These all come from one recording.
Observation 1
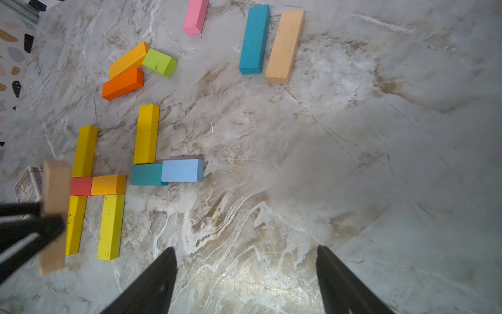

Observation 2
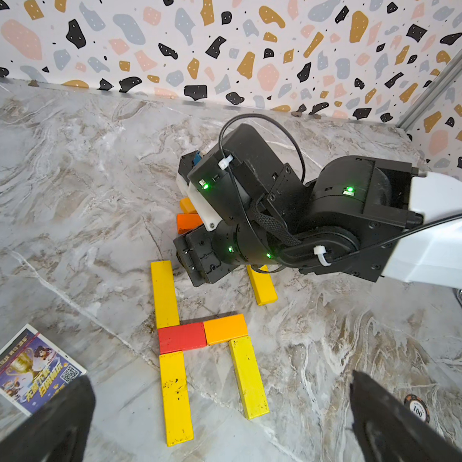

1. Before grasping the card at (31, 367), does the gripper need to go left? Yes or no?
yes
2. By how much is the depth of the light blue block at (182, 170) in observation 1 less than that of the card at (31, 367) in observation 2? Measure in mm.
43 mm
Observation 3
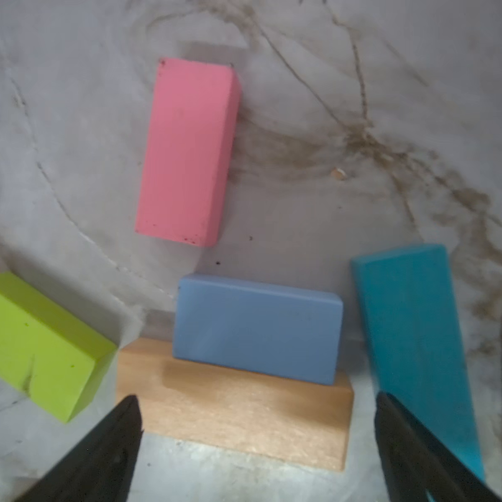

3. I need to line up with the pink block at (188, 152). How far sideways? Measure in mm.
left by 26 mm
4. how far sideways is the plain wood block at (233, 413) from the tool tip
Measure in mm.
left by 10 mm
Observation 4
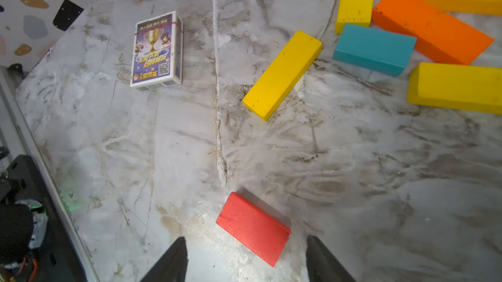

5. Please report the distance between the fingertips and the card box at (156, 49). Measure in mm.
232 mm
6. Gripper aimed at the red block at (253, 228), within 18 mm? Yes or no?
no
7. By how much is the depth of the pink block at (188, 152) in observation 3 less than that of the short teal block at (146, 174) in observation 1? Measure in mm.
158 mm
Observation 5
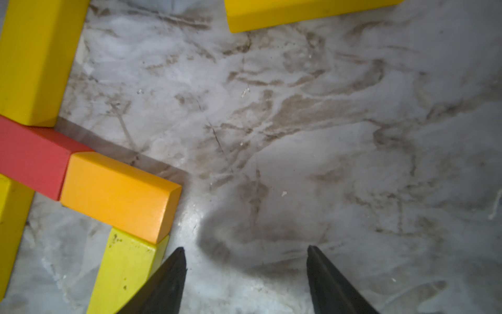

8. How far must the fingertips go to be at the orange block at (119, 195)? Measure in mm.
77 mm
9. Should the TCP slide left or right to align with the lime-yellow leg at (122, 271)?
left
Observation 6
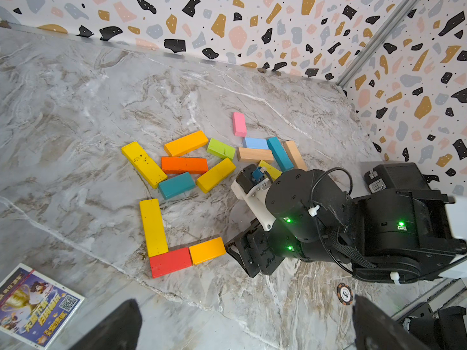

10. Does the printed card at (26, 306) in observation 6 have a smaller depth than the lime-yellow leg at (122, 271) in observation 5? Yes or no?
no
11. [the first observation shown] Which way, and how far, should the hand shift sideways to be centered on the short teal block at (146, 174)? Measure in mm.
left by 150 mm
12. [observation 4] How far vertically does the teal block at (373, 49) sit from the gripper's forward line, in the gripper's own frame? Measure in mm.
up by 82 mm
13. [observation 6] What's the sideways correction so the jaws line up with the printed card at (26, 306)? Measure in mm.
left by 262 mm
